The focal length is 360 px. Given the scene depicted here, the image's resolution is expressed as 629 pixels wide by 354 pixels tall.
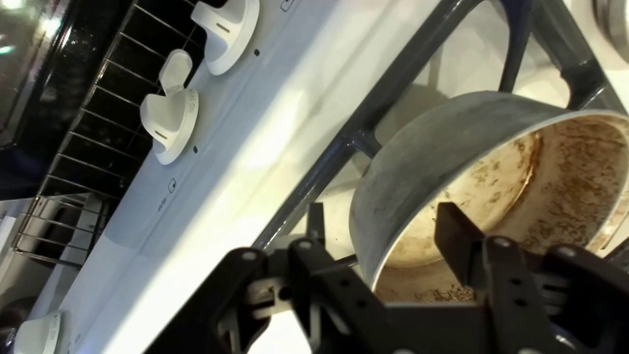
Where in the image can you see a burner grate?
[339, 153]

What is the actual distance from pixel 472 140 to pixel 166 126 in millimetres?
189

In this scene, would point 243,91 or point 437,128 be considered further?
point 243,91

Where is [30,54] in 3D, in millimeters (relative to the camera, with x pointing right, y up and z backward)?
(-428, 187, -538)

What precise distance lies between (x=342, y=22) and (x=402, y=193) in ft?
0.310

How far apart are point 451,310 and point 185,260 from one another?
0.199 metres

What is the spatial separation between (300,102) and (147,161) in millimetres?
169

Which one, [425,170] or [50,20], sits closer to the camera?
[425,170]

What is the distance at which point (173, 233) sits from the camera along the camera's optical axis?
9.62 inches

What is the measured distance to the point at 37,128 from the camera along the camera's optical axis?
1.947 feet

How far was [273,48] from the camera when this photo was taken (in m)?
0.214

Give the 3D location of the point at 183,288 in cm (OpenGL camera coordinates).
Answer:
(-9.6, -7.9, -26.0)

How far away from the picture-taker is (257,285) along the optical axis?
0.357 ft

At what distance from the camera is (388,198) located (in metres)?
0.179

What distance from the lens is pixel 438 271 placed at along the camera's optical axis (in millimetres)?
268

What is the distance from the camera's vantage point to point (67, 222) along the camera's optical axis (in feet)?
2.693

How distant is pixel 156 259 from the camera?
0.825 feet

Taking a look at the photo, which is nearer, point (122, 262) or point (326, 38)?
point (326, 38)
